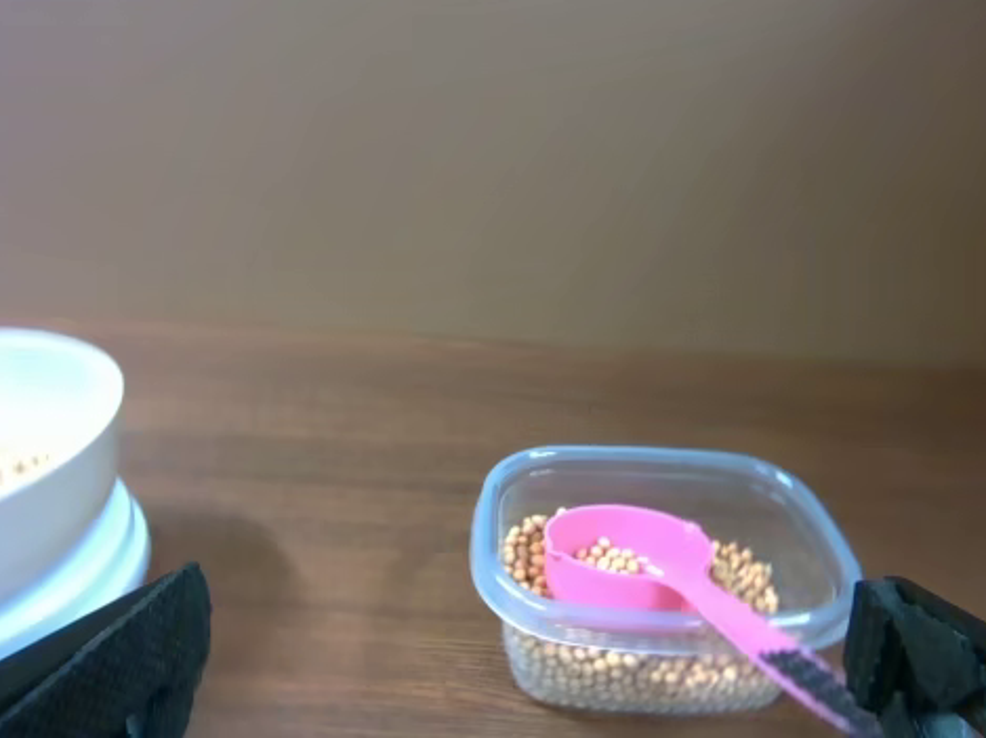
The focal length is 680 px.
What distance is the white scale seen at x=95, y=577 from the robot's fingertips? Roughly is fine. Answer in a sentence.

The gap between the jaw tips and the white scale is about 28 centimeters.

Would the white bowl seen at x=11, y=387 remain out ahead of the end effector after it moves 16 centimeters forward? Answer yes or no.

Yes

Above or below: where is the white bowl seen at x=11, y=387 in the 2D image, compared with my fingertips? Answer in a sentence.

In the 2D image, the white bowl seen at x=11, y=387 is above the fingertips.

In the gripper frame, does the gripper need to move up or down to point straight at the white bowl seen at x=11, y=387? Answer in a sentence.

To aim directly at the white bowl seen at x=11, y=387, the end effector must shift, in its own frame, down.

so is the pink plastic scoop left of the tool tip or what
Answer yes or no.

No

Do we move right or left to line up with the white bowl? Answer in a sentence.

To reach the white bowl, the hand has to go left.

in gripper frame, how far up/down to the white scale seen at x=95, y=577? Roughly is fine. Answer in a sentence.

The gripper's vertical error to the white scale seen at x=95, y=577, expressed in its own frame, is 14 centimeters down.

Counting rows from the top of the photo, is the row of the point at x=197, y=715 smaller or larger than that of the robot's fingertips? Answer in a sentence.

The row number is larger for the point at x=197, y=715.

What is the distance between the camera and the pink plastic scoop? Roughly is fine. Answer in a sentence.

Measured from the camera, the pink plastic scoop is 26 centimeters away.

